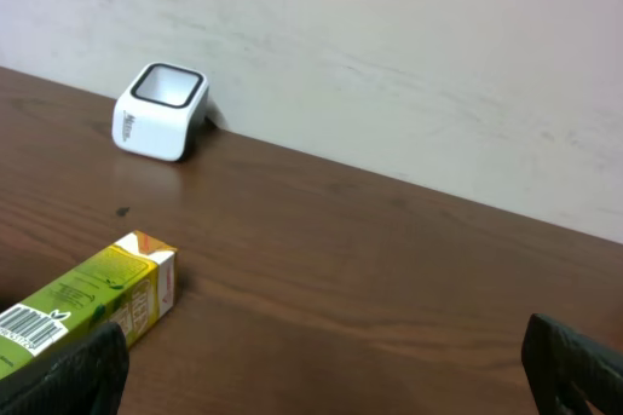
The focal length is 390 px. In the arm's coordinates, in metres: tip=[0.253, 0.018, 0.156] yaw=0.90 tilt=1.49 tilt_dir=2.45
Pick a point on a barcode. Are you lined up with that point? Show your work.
Barcode: pixel (24, 326)
Spot straight below the gripper: below the image
Offset right in the image ≈ -0.127 m
Offset up in the image ≈ 0.074 m
Image right, in the arm's axes = (cos(yaw), sin(yaw)) = (cos(0.90), sin(0.90)) = (0.622, 0.783)
Image up, in the arm's axes = (-sin(yaw), cos(yaw)) = (-0.783, 0.622)
Move = offset right × image right + offset up × image up = -0.127 × (0.622, 0.783) + 0.074 × (-0.783, 0.622) = (-0.137, -0.053) m
Target = tip + move = (0.253, 0.018) + (-0.137, -0.053) = (0.116, -0.035) m
Length of the move = √((-0.137)² + (-0.053)²) = 0.147 m
Lined up (within 0.02 m)? 0.147 ≥ 0.02, so no
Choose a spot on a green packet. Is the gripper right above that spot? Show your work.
Green packet: pixel (119, 289)
Spot straight below the gripper: below the image
Offset right in the image ≈ -0.097 m
Offset up in the image ≈ 0.112 m
Image right, in the arm's axes = (cos(yaw), sin(yaw)) = (cos(0.90), sin(0.90)) = (0.622, 0.783)
Image up, in the arm's axes = (-sin(yaw), cos(yaw)) = (-0.783, 0.622)
Move = offset right × image right + offset up × image up = -0.097 × (0.622, 0.783) + 0.112 × (-0.783, 0.622) = (-0.148, -0.006) m
Target = tip + move = (0.253, 0.018) + (-0.148, -0.006) = (0.105, 0.012) m
Length of the move = √((-0.148)² + (-0.006)²) = 0.148 m
Lined up (within 0.02 m)? 0.148 ≥ 0.02, so no
